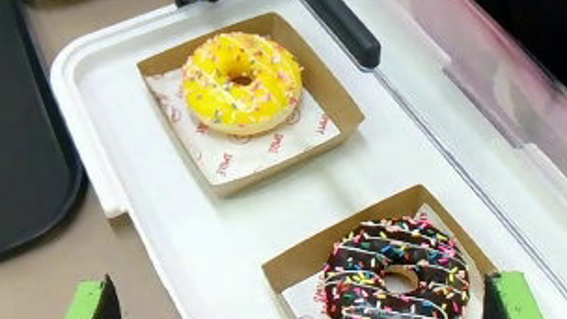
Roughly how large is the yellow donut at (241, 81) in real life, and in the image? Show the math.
True size ~ 9.1 cm
Edge pixels: (183, 83), (301, 83)
Size in the image = 301 - 183 = 118 px
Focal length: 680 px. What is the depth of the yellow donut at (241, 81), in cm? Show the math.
Distance = focal length * true size / size in the image = 680 * 9.1 / 118 = 52.4 cm
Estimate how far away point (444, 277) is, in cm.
41.1
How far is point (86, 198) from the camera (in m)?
0.475
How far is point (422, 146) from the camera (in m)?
0.524
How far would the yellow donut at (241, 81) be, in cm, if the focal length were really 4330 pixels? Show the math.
Distance = focal length * true size / size in the image = 4330 * 9.1 / 118 = 333.9 cm
